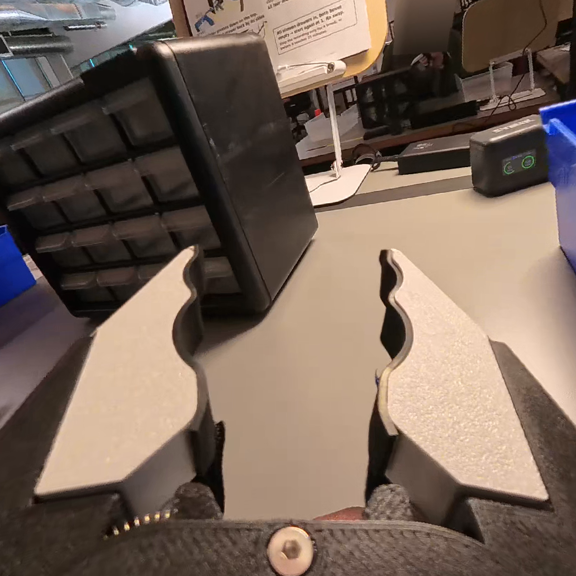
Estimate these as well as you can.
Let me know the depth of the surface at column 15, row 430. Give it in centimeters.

7.0

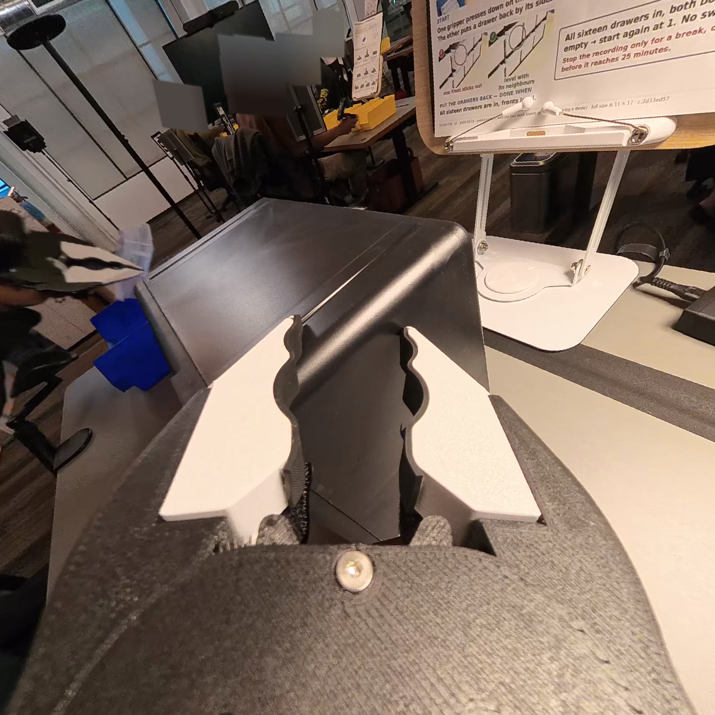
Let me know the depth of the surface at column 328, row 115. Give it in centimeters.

231.7

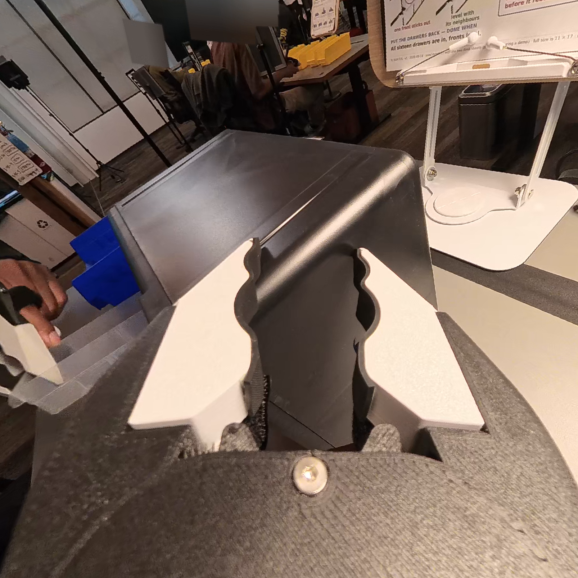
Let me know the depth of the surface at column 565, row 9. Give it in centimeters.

21.0

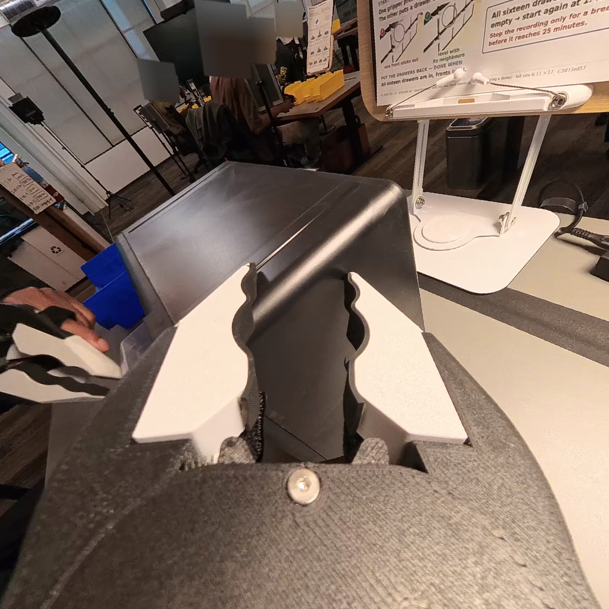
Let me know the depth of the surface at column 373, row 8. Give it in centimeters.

32.8

